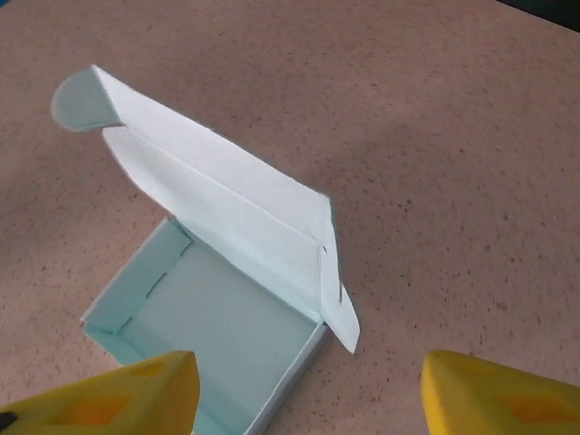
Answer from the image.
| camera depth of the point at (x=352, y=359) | 29.3 centimetres |
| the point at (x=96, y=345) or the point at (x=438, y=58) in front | The point at (x=96, y=345) |
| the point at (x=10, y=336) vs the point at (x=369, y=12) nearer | The point at (x=10, y=336) |
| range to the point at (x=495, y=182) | 33.2 centimetres |
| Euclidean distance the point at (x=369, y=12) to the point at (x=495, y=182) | 24.2 centimetres |
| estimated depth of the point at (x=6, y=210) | 40.5 centimetres |
